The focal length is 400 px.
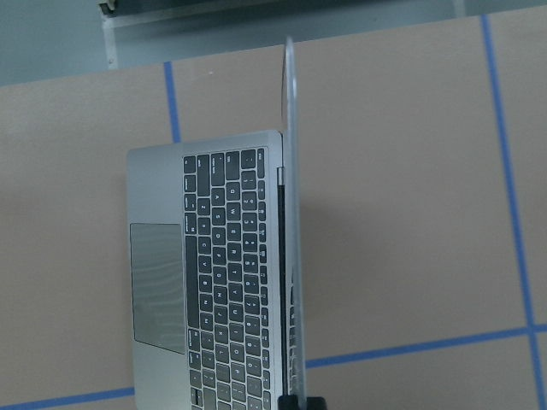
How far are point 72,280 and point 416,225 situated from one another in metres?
0.41

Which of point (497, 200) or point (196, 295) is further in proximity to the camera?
point (497, 200)

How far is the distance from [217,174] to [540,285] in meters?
0.40

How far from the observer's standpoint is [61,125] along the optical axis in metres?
0.48

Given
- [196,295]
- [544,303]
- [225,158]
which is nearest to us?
[225,158]

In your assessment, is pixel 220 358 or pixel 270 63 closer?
pixel 220 358

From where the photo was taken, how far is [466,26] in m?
0.48

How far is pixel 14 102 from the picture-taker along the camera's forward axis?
1.578ft

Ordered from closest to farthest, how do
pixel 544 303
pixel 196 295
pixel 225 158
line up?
pixel 225 158 < pixel 196 295 < pixel 544 303

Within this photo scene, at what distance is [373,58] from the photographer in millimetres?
480

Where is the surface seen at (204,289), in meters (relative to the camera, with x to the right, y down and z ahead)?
(-0.063, 0.077, 0.365)

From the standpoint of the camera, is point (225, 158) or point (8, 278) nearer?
point (225, 158)

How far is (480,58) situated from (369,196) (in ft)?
0.70

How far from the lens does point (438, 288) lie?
0.47 m

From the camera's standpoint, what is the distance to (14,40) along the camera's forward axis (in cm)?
106.5

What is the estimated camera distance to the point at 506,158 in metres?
0.47

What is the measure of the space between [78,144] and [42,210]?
0.293 ft

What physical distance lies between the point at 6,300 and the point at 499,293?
1.918 ft

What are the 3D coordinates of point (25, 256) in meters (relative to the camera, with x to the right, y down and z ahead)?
(-0.295, 0.060, 0.471)

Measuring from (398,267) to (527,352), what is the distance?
181 millimetres

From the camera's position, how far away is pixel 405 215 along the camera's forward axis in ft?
1.55

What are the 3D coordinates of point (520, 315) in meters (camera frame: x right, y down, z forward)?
(0.292, 0.129, 0.467)

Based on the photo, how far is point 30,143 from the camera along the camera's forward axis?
18.83 inches
